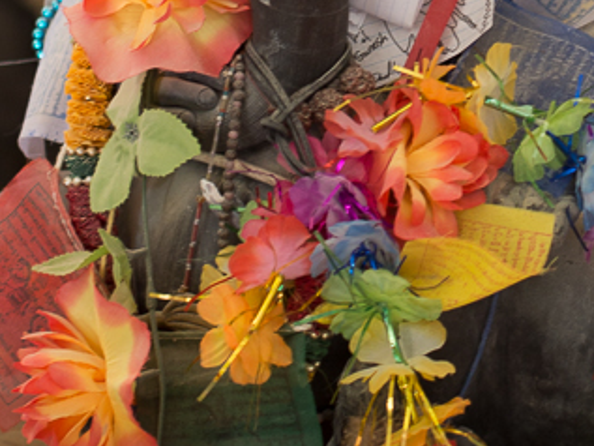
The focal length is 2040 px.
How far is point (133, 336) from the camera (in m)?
0.987
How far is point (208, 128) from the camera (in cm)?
102.2
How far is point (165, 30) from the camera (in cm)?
99.8
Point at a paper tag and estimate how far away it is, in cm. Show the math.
Location: (480, 255)
Endpoints: (409, 280), (551, 229)
Span in pixels = sqrt((551 - 409)^2 + (280 - 229)^2) = 151 px
Actual span: about 7.4 cm
Depth = focal length * actual span / span in pixels = 2040 * 7.4 / 151 = 100.0 cm
